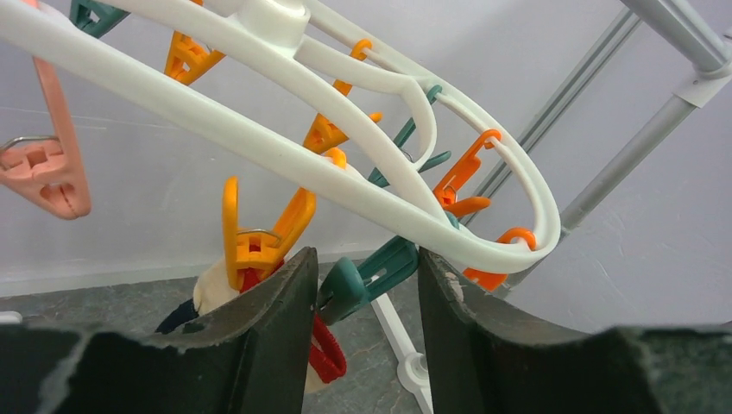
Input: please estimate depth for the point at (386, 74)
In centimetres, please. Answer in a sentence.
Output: The distance from the camera to the point at (386, 74) is 17.6 cm.
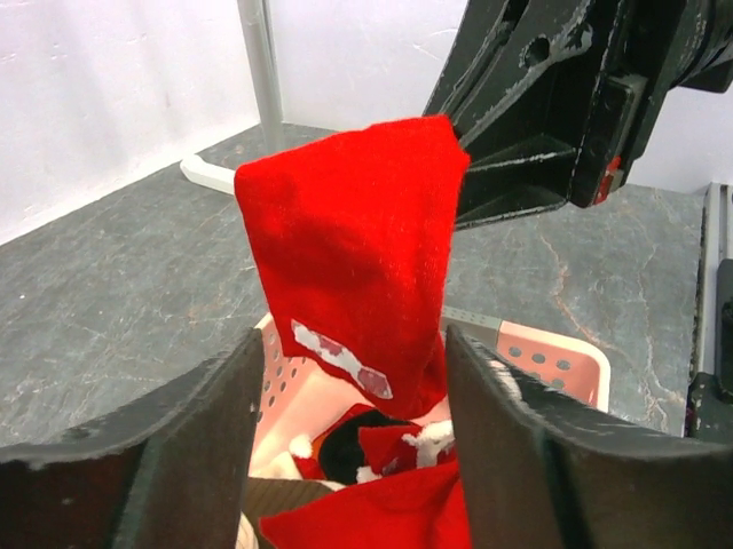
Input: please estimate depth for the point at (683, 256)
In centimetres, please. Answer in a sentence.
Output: The distance from the camera to the point at (683, 256) is 51.6 cm.
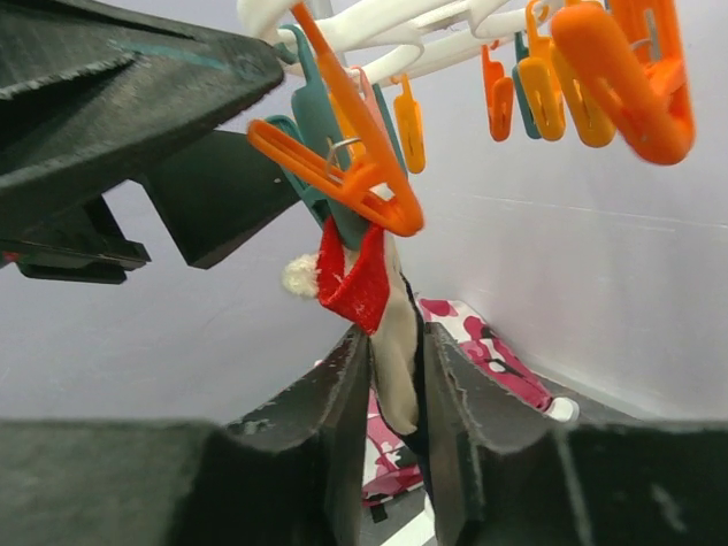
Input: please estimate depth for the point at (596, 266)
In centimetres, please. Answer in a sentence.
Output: The distance from the camera to the point at (596, 266) is 54.2 cm.
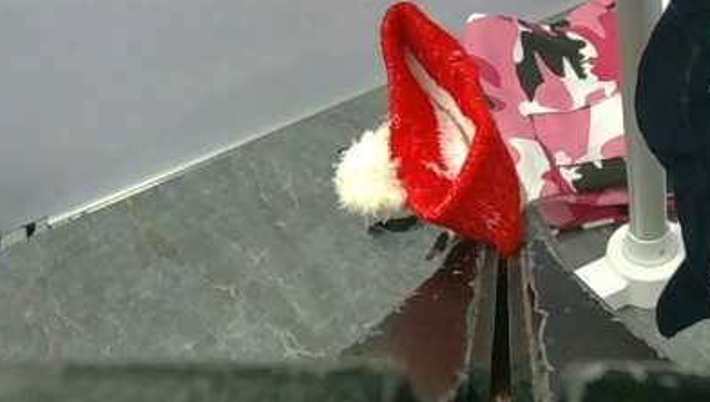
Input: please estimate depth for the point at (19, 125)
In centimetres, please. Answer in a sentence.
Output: The distance from the camera to the point at (19, 125) is 76.7 cm.
